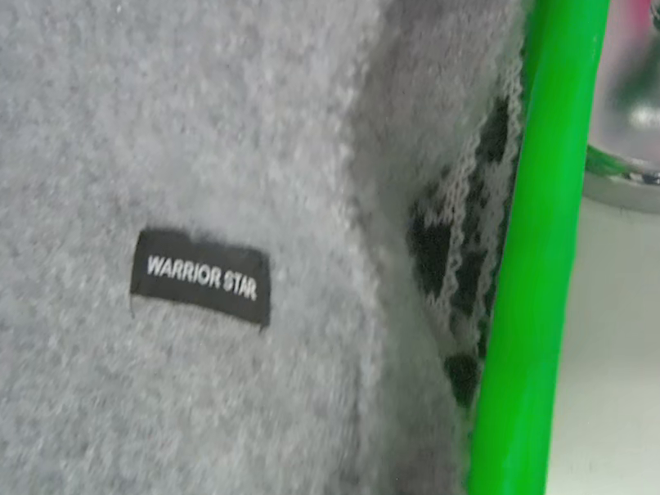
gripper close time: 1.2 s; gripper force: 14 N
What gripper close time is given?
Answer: The gripper close time is 1.2 s.
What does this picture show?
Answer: It shows a close-up of soft grey fabric bearing a small dark label, next to a bright green bar.
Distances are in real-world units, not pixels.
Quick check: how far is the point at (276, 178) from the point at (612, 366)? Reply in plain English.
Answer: I get 16.9 centimetres.
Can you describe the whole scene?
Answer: Grey fleecy fabric with a small dark label reading "WARRIOR STAR" fills most of the view, with a dark and light patterned area near its right edge. A smooth bright green bar runs up the right side. Beyond it, part of a shiny rounded object with a hint of pink sits by a pale surface.
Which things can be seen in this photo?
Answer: A grey fuzzy fabric item with a dark label, a bright green bar, and part of a shiny rounded object on a pale surface.
